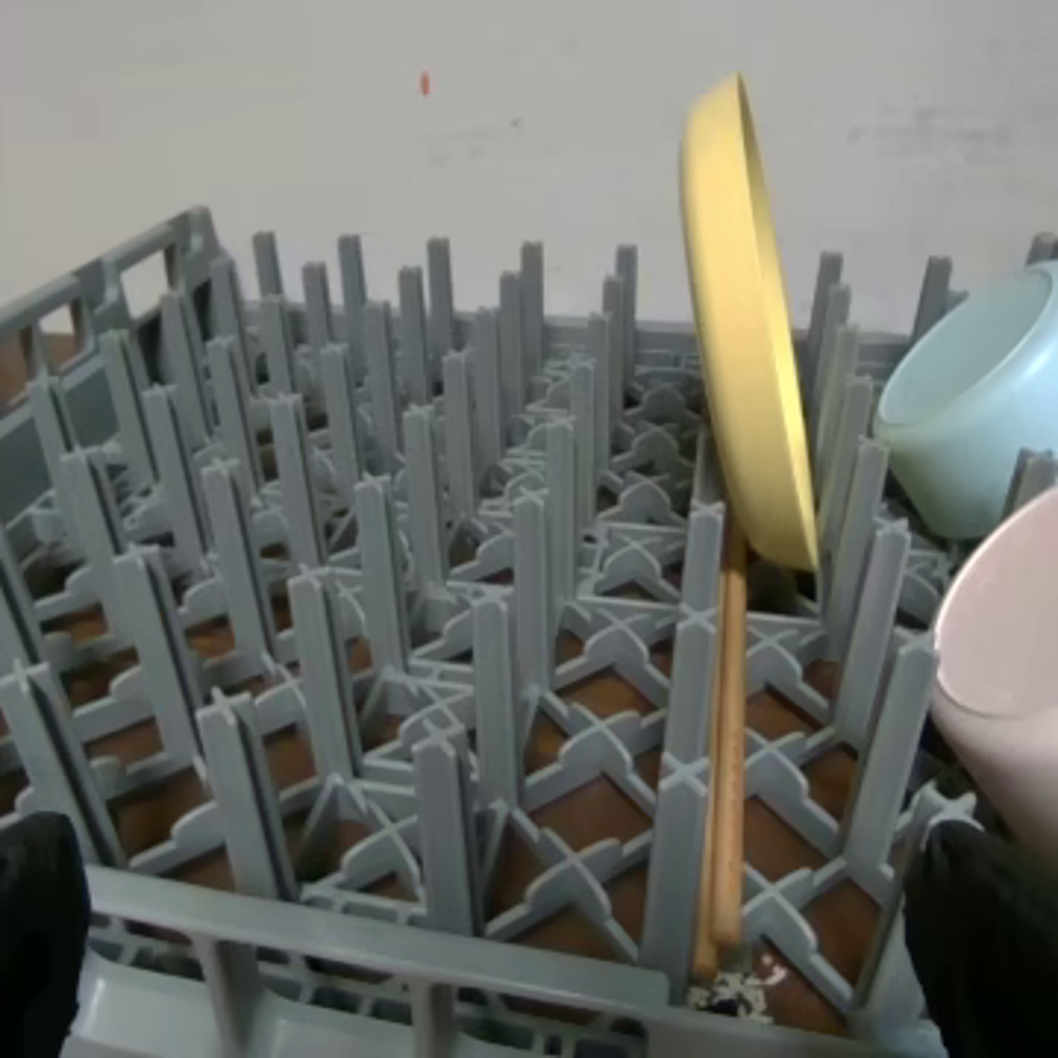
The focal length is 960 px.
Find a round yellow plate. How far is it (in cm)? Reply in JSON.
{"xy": [739, 292], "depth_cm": 27.9}
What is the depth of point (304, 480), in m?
0.408
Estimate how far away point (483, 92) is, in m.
0.547
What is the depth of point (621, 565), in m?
0.394
